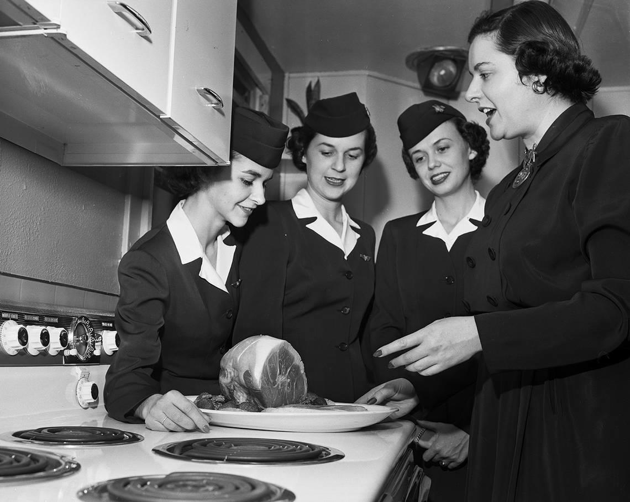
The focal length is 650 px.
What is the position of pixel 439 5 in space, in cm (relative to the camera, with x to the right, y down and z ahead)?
(49, -96, 254)

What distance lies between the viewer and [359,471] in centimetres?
83

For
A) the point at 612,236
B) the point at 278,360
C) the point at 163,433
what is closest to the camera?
the point at 612,236

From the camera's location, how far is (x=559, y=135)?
1094mm

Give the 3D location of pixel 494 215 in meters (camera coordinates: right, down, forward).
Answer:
(0.33, -0.07, 1.21)

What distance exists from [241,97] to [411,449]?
1.77 meters

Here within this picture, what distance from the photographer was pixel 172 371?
4.82ft

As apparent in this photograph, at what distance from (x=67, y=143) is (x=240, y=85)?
1248 mm

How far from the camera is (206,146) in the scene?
1.45m

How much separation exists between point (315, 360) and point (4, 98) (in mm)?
1039

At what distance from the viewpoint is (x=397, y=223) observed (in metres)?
2.13

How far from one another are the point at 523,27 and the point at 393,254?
0.99m

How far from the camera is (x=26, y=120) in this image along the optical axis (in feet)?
4.49

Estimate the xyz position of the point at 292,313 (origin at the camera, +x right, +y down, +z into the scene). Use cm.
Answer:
(-7, 18, 185)

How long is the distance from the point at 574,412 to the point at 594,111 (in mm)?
1429

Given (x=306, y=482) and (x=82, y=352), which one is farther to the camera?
(x=82, y=352)

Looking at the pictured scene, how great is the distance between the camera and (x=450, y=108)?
2.17m

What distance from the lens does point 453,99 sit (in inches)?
126

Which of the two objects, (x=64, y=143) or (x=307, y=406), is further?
(x=64, y=143)

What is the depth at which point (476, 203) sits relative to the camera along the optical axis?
2.12 m

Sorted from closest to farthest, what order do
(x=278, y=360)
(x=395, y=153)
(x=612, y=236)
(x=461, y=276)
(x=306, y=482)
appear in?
1. (x=306, y=482)
2. (x=612, y=236)
3. (x=278, y=360)
4. (x=461, y=276)
5. (x=395, y=153)

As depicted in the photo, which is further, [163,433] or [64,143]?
[64,143]

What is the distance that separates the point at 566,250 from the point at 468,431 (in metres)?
0.95
